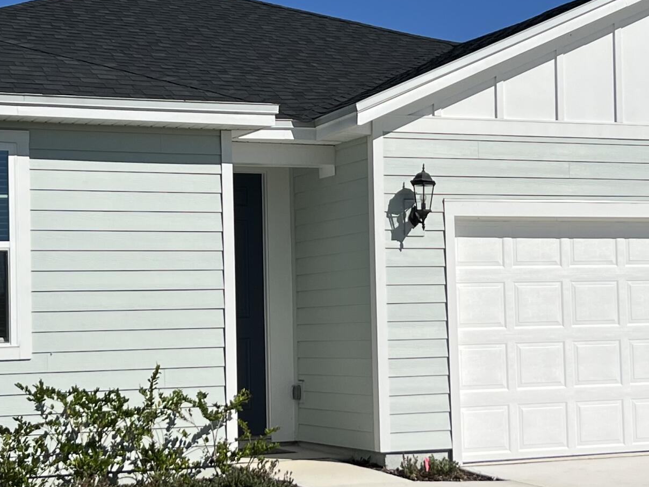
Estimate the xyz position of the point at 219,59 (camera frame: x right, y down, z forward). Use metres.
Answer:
(-1.11, -1.94, 13.09)

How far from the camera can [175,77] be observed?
39.6 ft

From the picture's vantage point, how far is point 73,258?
33.0 feet

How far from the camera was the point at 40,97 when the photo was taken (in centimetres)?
967

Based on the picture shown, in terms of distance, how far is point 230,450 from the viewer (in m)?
10.3

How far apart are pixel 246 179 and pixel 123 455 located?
151 inches

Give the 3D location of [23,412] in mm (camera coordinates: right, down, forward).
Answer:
(-2372, 1329, 9804)

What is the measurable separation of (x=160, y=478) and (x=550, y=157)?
486 centimetres

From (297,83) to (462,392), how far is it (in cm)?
360

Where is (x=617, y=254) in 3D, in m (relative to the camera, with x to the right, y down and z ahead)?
(2.88, 0.11, 12.17)

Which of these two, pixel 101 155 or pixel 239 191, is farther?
pixel 239 191

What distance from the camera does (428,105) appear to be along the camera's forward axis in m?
11.4

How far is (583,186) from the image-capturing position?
1196cm

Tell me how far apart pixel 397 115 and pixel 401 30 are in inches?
205

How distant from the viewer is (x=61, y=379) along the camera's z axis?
392 inches

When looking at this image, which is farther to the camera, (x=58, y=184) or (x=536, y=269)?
(x=536, y=269)

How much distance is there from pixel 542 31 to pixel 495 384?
11.0 ft

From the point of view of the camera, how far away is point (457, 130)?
1157 cm

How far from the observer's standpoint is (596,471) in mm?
10981

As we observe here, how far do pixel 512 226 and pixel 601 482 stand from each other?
2.68 m
